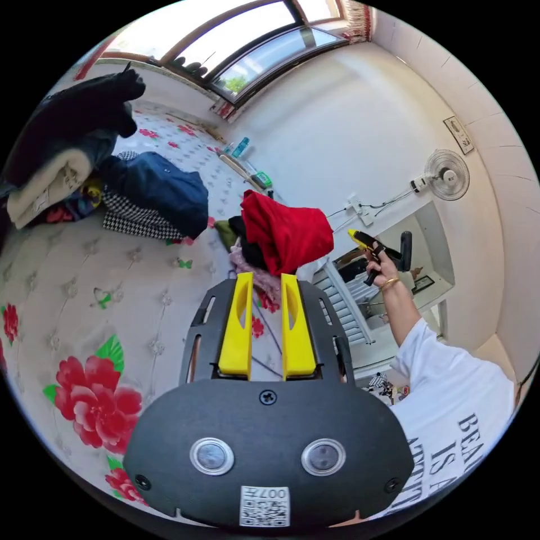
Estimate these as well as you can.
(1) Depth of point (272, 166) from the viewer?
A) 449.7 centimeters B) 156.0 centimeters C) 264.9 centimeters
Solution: B)
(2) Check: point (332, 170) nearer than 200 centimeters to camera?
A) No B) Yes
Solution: B)
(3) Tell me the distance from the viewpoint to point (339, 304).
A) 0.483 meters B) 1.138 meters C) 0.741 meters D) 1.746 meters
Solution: D)
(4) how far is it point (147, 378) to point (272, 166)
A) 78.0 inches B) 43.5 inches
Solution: A)
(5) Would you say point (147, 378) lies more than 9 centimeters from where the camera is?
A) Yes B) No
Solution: A)
